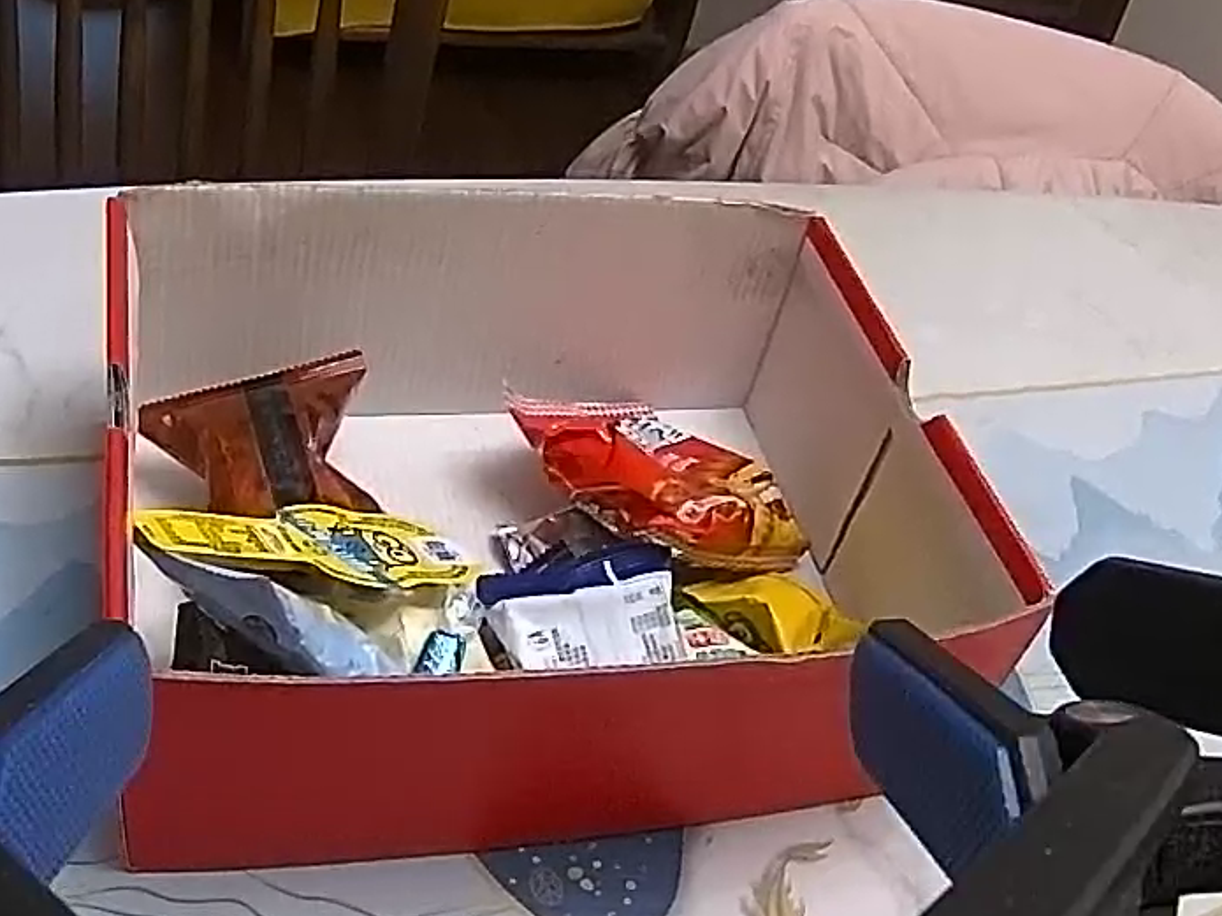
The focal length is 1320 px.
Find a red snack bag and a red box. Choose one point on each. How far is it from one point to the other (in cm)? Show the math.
Red snack bag: at (658, 484), depth ≈ 46.4 cm
Red box: at (737, 317), depth ≈ 55.8 cm
Difference in the image plane ≈ 7.5 cm
Depth difference = 55.8 - 46.4 = 9.4 cm
Straight-line distance = sqrt(difference in the image plane^2 + depth difference^2) = sqrt(7.5^2 + 9.4^2) = 12.0 cm
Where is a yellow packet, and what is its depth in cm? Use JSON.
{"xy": [765, 610], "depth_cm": 45.9}
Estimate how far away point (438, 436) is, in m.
0.544
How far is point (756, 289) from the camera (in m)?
0.550
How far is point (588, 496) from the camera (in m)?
0.479
